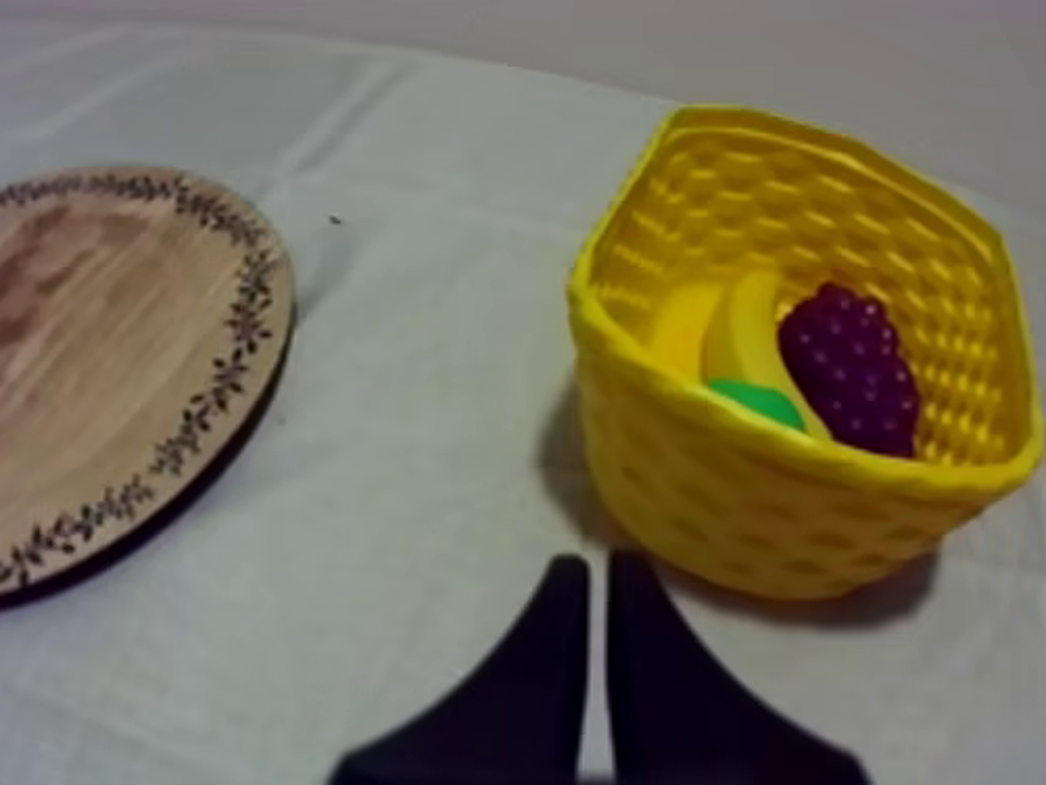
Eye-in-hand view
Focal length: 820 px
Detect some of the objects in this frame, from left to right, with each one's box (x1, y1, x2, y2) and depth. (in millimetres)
1. yellow basket: [570, 106, 1044, 599]; 262 mm
2. yellow toy banana: [702, 267, 831, 441]; 359 mm
3. purple toy grapes: [779, 284, 921, 457]; 370 mm

